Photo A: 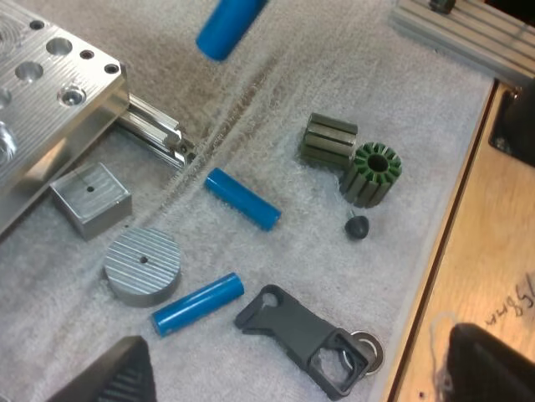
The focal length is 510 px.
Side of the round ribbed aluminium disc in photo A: left.
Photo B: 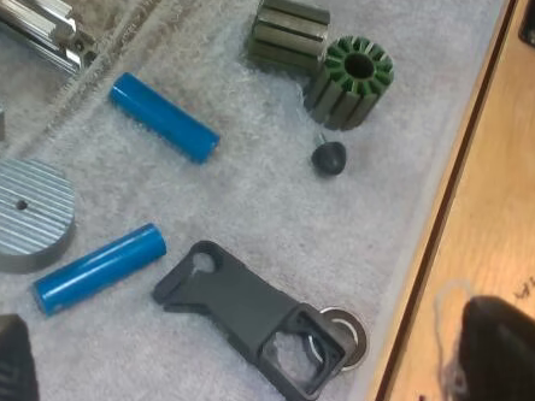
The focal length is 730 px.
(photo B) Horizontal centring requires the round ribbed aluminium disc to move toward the right.
